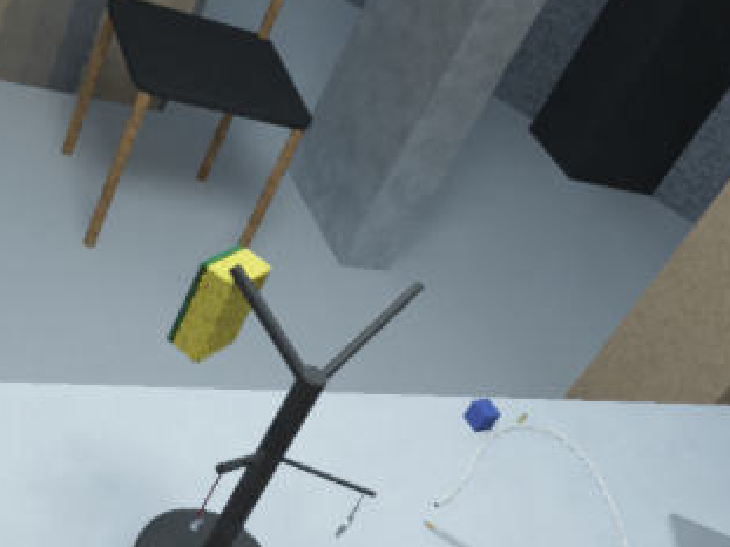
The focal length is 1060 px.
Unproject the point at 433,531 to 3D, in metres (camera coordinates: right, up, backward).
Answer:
(0.081, -0.308, -1.244)

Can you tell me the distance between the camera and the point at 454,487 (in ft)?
4.363

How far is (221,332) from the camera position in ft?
3.172

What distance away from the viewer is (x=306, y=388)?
35.51 inches

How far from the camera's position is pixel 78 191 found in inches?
106.17

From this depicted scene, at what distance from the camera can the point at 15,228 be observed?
8.097 feet

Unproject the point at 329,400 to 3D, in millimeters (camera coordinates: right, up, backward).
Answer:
(-45, -164, -1357)

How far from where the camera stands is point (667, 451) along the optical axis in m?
1.625

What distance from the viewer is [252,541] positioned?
3.589 feet

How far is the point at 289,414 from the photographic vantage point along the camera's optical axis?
91.9 cm

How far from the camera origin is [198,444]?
3.904ft
